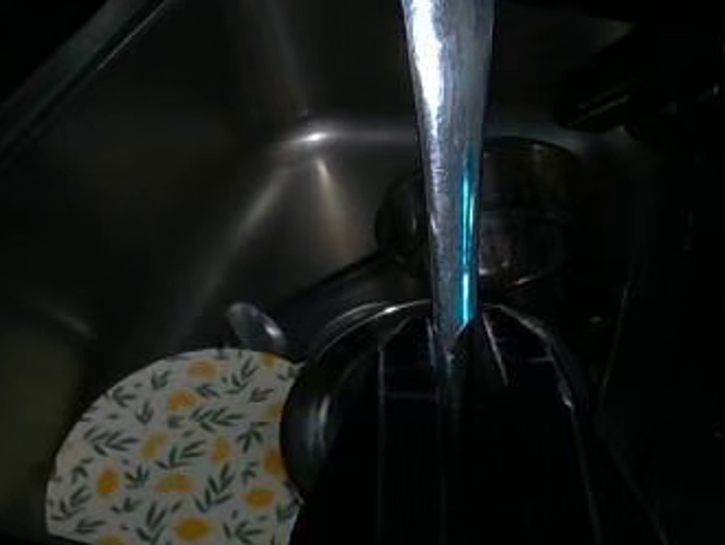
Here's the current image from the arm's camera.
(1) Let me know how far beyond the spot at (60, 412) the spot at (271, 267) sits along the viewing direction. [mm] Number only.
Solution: 110
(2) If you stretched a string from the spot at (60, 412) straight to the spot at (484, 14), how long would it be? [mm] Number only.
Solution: 513
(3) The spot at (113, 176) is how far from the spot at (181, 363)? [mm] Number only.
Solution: 131
